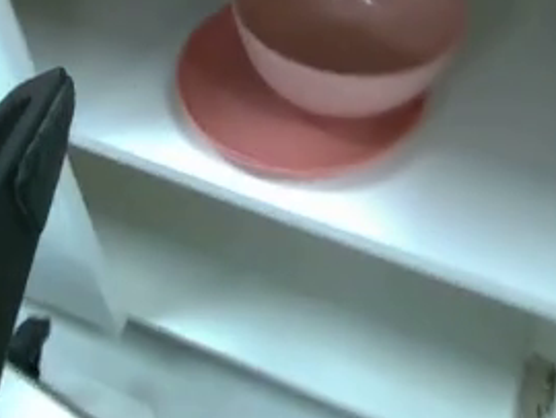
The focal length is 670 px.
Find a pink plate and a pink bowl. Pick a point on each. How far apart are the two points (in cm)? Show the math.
Pink plate: at (274, 138), depth ≈ 41.9 cm
Pink bowl: at (346, 7), depth ≈ 47.1 cm
Gap across the image ≈ 10.3 cm
Depth gap = 47.1 - 41.9 = 5.2 cm
Total distance = √(gap across the image² + depth gap²) = √(10.3² + 5.2²) = 11.5 cm
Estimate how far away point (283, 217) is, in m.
0.411
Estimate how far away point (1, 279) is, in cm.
9.3
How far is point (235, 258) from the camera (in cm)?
68.2
